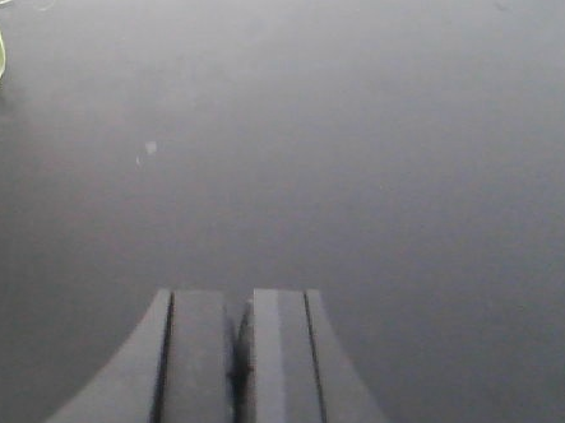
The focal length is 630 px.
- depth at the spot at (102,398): 8.6 centimeters
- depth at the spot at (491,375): 27.7 centimeters
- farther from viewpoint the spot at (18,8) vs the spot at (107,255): the spot at (18,8)
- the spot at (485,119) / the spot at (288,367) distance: 37.7 centimeters
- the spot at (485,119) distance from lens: 43.7 centimeters
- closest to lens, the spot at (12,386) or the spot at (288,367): the spot at (288,367)
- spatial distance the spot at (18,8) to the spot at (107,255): 44.3 centimeters
